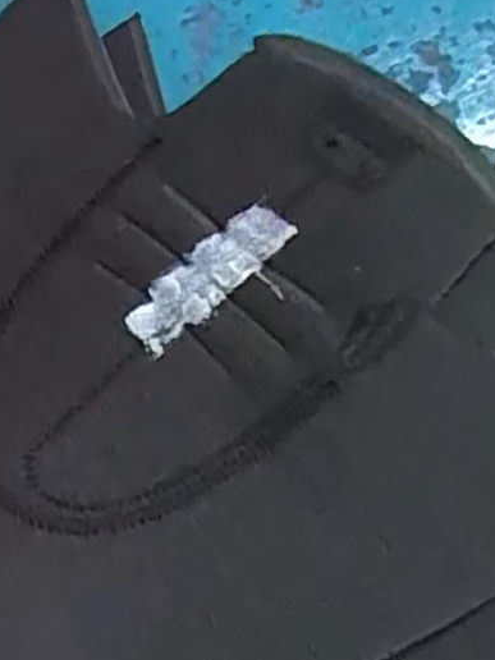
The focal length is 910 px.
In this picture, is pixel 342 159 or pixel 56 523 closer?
pixel 56 523

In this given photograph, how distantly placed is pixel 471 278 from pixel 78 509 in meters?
0.113

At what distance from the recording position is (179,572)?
7.91 inches

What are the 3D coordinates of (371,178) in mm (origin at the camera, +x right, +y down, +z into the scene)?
(34, -41, 247)

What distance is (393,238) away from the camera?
237 millimetres

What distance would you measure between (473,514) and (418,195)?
0.089m

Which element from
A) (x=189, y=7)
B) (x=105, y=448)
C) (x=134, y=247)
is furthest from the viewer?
(x=189, y=7)

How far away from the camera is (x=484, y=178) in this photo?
25.1cm

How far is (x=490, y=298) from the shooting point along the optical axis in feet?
0.767

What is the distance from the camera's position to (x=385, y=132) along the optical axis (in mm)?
256

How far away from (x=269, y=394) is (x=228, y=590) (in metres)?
0.045

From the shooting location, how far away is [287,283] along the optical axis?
0.232 metres

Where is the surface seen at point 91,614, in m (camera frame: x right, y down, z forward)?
(-0.033, 0.060, 0.198)

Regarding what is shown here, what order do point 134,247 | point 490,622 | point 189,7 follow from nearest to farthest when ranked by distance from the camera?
point 490,622, point 134,247, point 189,7

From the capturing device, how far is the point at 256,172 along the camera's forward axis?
0.797ft

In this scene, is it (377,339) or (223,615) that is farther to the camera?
(377,339)

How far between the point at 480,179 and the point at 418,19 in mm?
64

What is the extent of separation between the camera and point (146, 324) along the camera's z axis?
0.225 meters

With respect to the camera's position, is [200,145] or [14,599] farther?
[200,145]

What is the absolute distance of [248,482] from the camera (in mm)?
208

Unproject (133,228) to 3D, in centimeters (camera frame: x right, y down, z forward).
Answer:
(-3.0, -2.7, 23.7)

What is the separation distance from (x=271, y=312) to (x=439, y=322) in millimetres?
41
